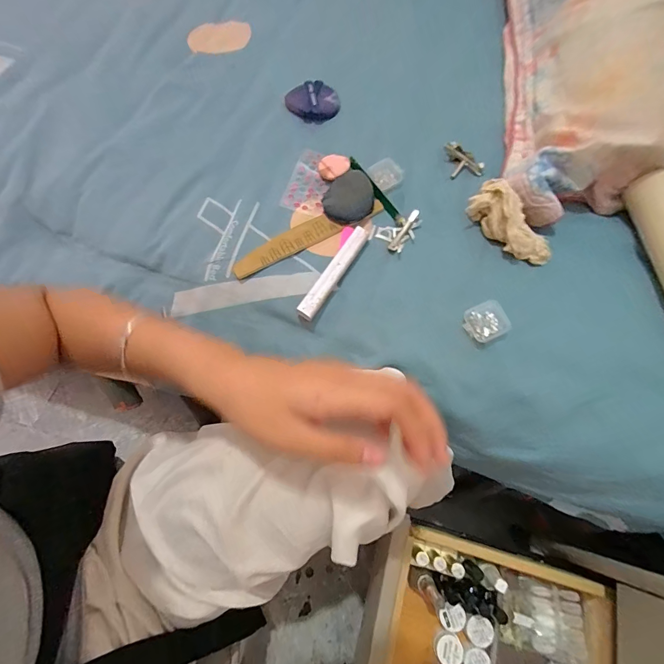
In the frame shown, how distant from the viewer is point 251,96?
0.467 m

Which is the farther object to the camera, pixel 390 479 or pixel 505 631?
pixel 505 631

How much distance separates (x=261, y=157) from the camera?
1.379ft

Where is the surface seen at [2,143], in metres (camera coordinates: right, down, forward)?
(-0.403, -0.231, 0.429)

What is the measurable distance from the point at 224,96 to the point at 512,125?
0.371 metres

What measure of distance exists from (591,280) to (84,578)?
0.558 meters

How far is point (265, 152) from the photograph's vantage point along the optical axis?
1.392 feet

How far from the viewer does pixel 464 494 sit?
676mm

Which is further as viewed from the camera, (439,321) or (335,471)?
(439,321)

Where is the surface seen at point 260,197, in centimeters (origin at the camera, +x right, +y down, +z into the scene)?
(-8.2, -15.3, 39.9)

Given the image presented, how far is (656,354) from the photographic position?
327 millimetres

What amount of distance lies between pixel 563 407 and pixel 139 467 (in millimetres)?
420

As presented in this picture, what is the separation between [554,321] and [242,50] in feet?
1.747

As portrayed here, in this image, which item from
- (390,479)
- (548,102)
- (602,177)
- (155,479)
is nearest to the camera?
(390,479)

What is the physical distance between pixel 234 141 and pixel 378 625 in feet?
1.948

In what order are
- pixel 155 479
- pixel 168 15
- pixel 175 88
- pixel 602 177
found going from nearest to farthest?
pixel 155 479 → pixel 602 177 → pixel 175 88 → pixel 168 15

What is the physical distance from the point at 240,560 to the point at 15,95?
24.14 inches

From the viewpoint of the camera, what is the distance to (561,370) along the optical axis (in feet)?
1.082

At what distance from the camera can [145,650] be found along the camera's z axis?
31.0 centimetres

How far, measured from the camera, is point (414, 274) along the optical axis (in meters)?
0.364

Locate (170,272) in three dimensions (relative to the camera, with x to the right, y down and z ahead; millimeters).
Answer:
(-176, -65, 382)

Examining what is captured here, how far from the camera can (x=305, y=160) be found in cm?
41.1

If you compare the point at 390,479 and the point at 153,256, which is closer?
the point at 390,479
